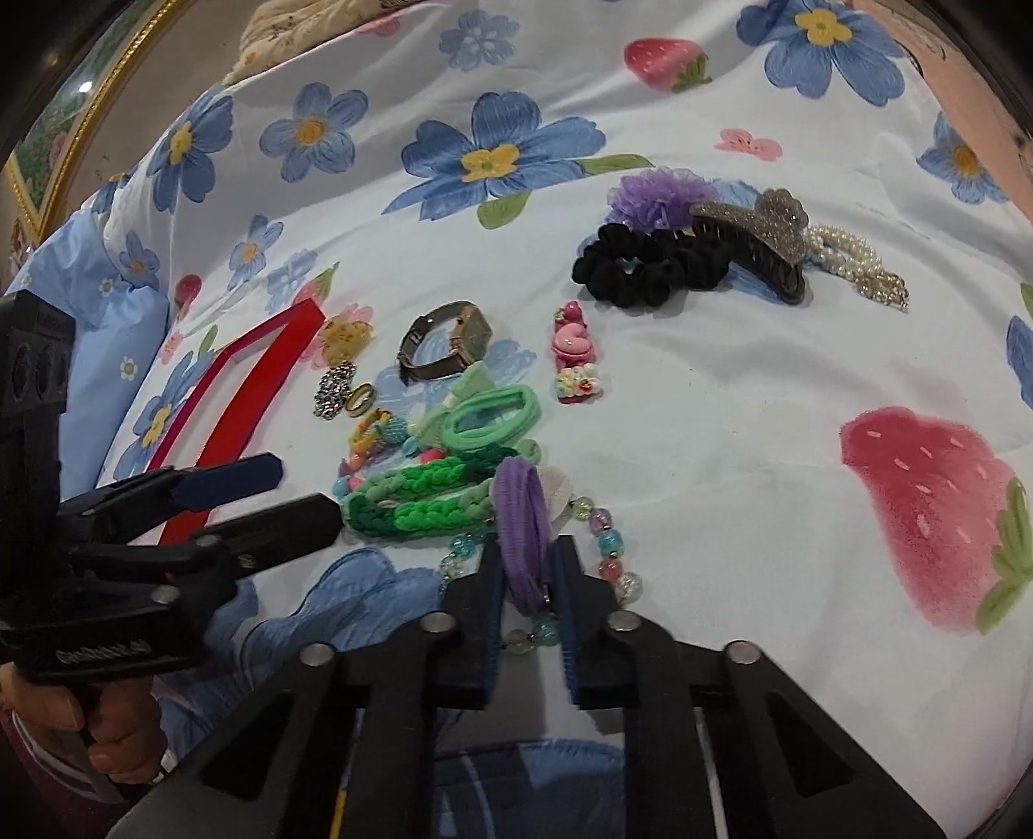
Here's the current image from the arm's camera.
<question>Horizontally speaking, is the black scrunchie between the watch and the right edge of the image?</question>
<answer>yes</answer>
<question>To get the watch sliding away from the black scrunchie, which side of it do I hit, right or left, camera view?</question>
<answer>right</answer>
